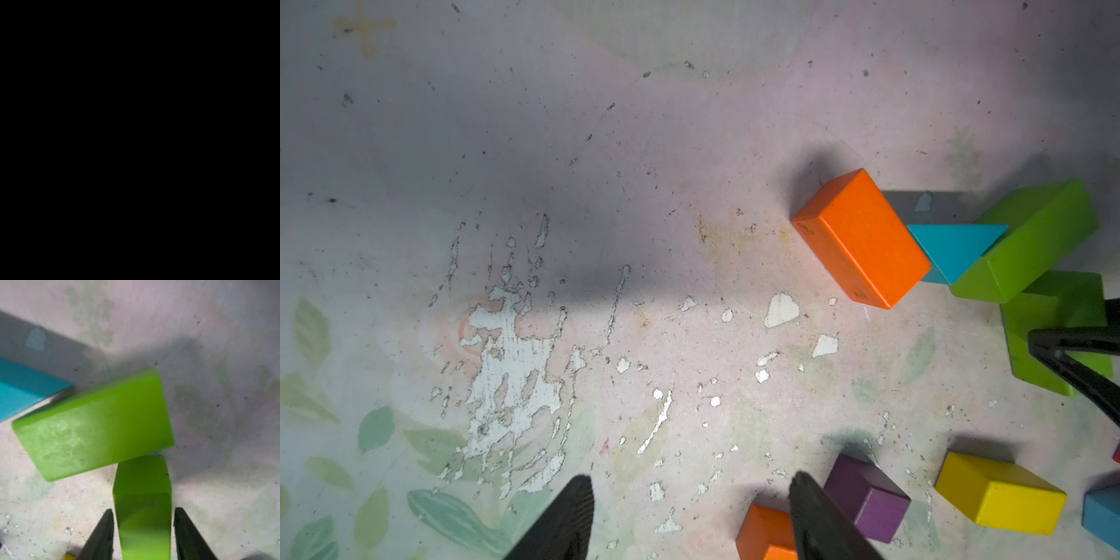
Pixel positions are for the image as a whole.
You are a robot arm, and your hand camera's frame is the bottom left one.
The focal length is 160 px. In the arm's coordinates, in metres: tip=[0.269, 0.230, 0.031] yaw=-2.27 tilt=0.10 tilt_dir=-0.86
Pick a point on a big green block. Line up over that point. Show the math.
Big green block: at (94, 425)
Going straight down, the gripper lands at: (140, 512)
Error right in the picture ≈ -0.019 m
Error up in the picture ≈ 0.058 m
Picture right, in the arm's axes = (cos(yaw), sin(yaw)) = (cos(-2.27), sin(-2.27)) = (-0.644, -0.765)
Picture up, in the arm's axes = (-sin(yaw), cos(yaw)) = (0.765, -0.644)
Move = error right · picture right + error up · picture up = -0.019 · (-0.644, -0.765) + 0.058 · (0.765, -0.644) = (0.057, -0.023) m
New position = tip + move = (0.269, 0.230) + (0.057, -0.023) = (0.326, 0.207) m
Length of the move = √(0.057² + (-0.023)²) = 0.061 m
Already lined up (within 0.02 m)? 0.061 ≥ 0.02, so no
